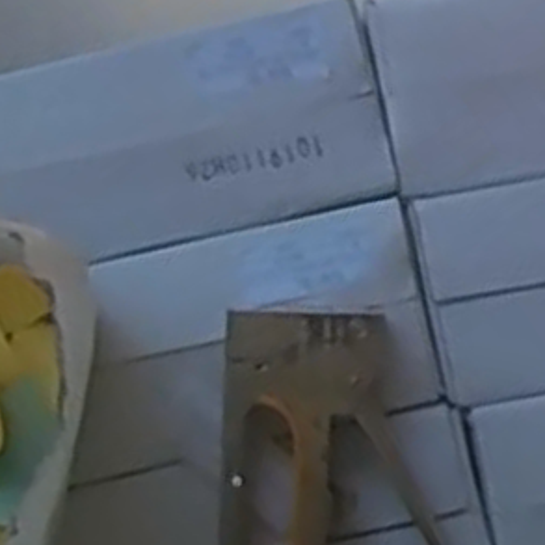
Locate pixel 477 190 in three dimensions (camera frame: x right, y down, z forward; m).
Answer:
(0.107, -0.043, 0.664)

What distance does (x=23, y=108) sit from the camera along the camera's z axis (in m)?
0.684

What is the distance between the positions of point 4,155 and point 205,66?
0.114 meters

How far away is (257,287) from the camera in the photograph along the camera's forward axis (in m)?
0.669

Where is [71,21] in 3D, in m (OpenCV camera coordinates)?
(-0.160, -0.200, 1.027)

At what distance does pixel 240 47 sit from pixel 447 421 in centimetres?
22.4

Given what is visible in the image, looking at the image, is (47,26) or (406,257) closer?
(406,257)

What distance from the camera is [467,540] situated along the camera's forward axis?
0.649 m

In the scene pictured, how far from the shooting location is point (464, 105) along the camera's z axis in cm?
66.9

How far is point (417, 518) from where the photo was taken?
0.652 meters

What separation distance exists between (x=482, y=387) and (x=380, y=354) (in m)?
0.057

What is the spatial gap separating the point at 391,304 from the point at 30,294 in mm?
186

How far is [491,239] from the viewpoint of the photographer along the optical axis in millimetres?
661

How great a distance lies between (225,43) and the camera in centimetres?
67.8

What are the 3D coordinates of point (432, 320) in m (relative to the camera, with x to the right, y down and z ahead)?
(0.083, 0.025, 0.660)

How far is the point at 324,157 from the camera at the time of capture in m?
0.673

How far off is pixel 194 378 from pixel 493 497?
0.164m

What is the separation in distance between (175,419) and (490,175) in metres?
0.205

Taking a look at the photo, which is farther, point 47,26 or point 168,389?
point 47,26

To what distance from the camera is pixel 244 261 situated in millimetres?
670
